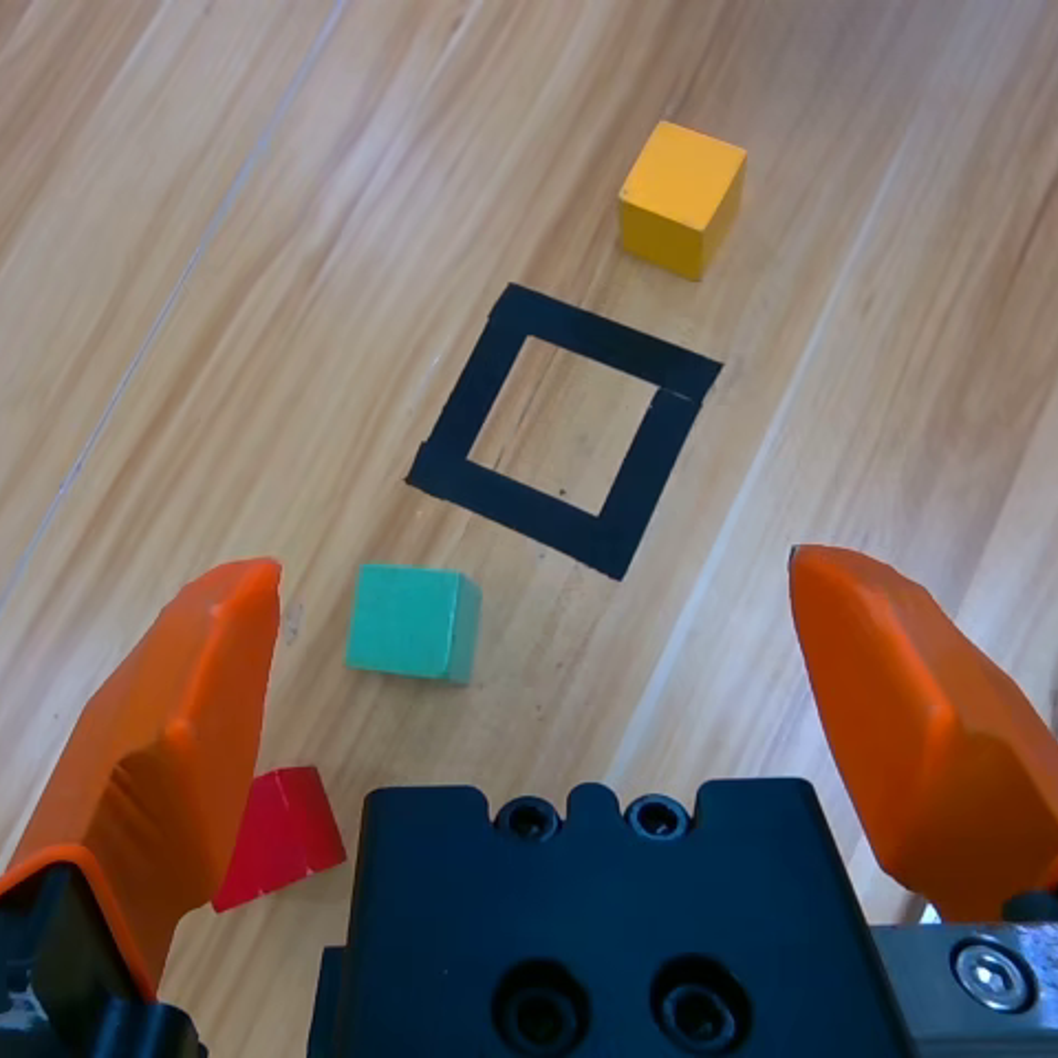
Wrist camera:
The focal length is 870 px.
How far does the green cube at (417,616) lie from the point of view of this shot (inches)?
roughly 13 inches

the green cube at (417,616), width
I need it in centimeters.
roughly 5 centimeters

